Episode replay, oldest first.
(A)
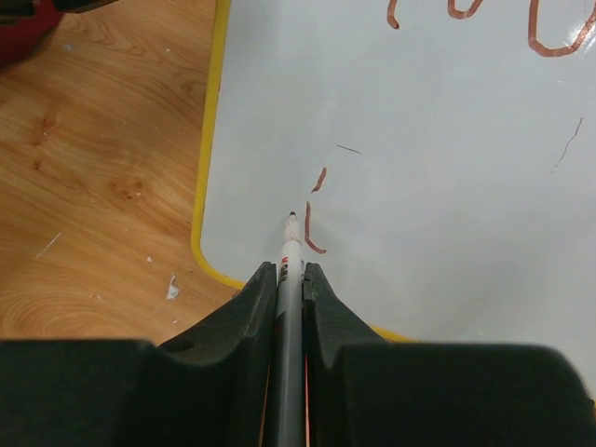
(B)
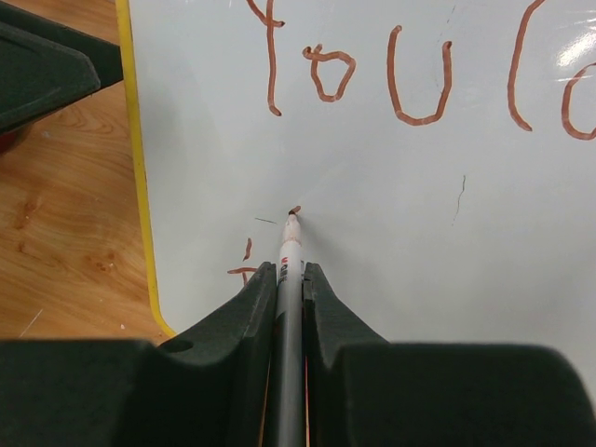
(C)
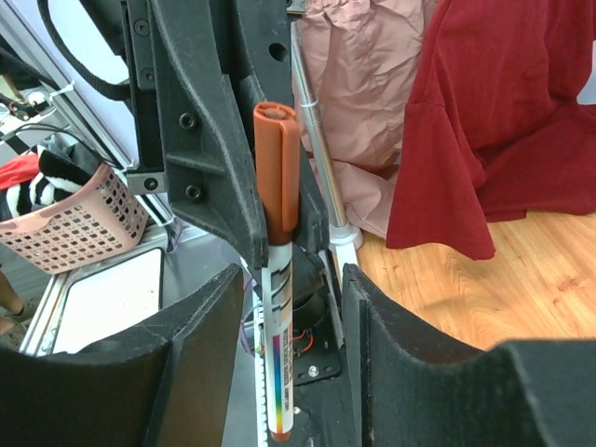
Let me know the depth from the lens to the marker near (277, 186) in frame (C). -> The camera is 0.114 m from the marker near (277, 186) in frame (C).
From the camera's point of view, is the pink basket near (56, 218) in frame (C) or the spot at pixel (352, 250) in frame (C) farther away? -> That's the pink basket near (56, 218) in frame (C).
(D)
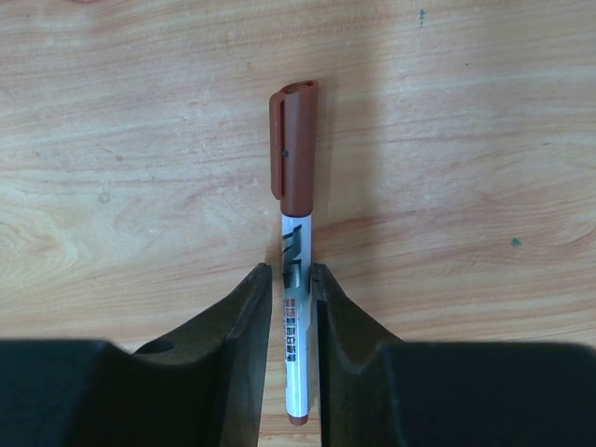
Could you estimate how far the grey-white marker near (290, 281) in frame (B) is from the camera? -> Around 0.130 m.
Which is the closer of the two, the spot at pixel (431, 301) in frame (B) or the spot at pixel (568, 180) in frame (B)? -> the spot at pixel (568, 180) in frame (B)
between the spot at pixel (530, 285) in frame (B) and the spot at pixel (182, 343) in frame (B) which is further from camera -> I think the spot at pixel (530, 285) in frame (B).
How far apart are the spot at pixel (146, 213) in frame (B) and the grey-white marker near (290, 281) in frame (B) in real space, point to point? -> Somewhere around 0.120 m.
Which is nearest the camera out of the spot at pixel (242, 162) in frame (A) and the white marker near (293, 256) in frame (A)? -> The white marker near (293, 256) in frame (A), it seems.
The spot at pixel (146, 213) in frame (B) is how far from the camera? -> Looks like 0.217 m.
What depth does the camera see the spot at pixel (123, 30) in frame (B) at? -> It's 0.170 m away.
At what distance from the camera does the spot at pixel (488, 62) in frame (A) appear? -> Close to 0.154 m.
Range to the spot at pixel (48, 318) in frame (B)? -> Looks like 0.304 m.
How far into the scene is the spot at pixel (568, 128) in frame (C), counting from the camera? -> 0.653 m from the camera.
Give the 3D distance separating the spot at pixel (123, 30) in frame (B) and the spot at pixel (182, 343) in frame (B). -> Straight line: 0.150 m.
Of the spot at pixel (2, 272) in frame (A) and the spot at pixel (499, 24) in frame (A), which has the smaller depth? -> The spot at pixel (499, 24) in frame (A) is closest.
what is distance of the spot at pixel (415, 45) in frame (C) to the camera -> Roughly 0.468 m.
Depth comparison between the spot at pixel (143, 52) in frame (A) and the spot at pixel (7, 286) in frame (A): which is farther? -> The spot at pixel (143, 52) in frame (A), by depth.
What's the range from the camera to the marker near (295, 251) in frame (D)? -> Maybe 0.137 m.
